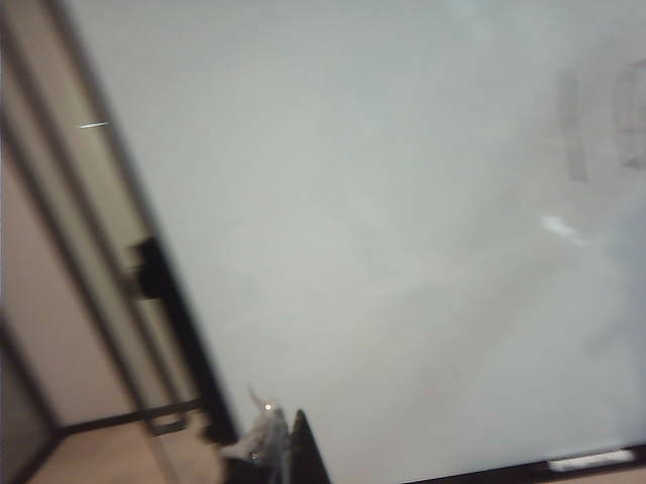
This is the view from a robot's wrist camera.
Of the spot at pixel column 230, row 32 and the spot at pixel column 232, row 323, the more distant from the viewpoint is the spot at pixel column 232, row 323.
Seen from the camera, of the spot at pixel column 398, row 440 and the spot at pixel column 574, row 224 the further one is the spot at pixel column 398, row 440.
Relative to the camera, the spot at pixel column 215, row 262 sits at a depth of 602 millimeters.
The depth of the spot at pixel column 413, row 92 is 531 millimeters.
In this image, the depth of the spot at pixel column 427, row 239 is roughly 582 millimeters.
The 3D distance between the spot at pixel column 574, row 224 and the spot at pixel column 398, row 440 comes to 385 millimeters.
